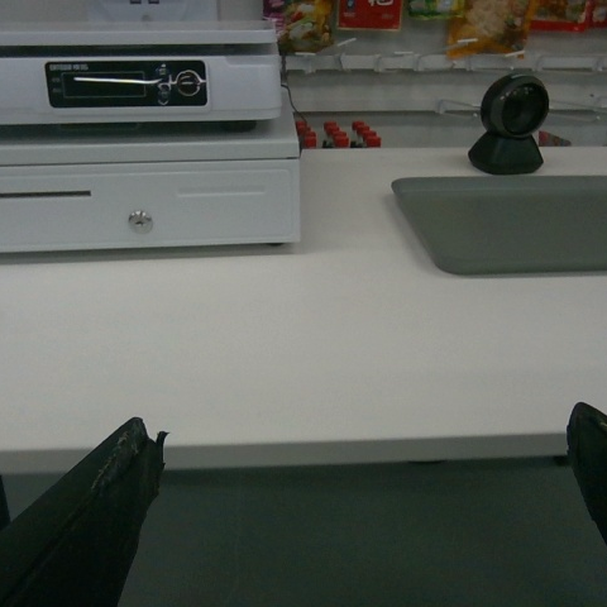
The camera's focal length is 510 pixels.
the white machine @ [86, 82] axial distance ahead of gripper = 0.400 m
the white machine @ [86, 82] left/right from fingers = Left 0.196 m
